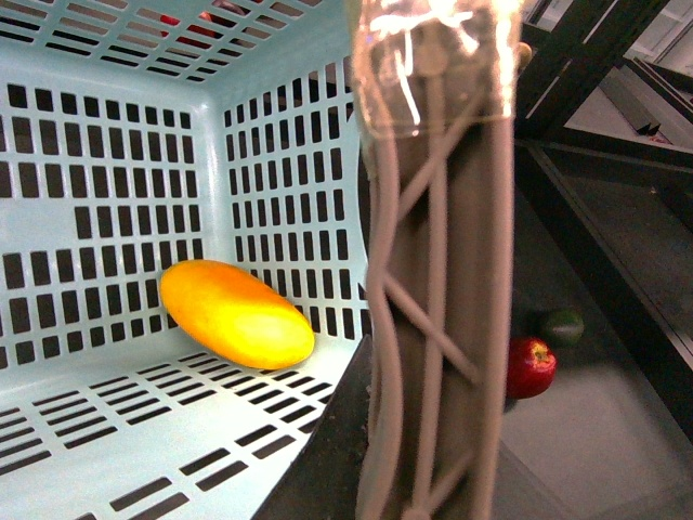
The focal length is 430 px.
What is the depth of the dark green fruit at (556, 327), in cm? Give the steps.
True span ≈ 7.0 cm
Endpoints: (538, 329), (584, 326)
Span in the image = √((584 - 538)² + (329 - 326)²) = 46 px
Distance = focal length × true span / span in the image = 430 × 7.0 / 46 = 65.4 cm
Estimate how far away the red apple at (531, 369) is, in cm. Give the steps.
True span ≈ 7.9 cm
Endpoints: (529, 397), (534, 338)
Span in the image = √((534 - 529)² + (397 - 338)²) = 59 px
Distance = focal length × true span / span in the image = 430 × 7.9 / 59 = 57.6 cm
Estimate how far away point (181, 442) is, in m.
0.214
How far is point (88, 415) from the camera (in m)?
0.232
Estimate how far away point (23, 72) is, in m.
0.251
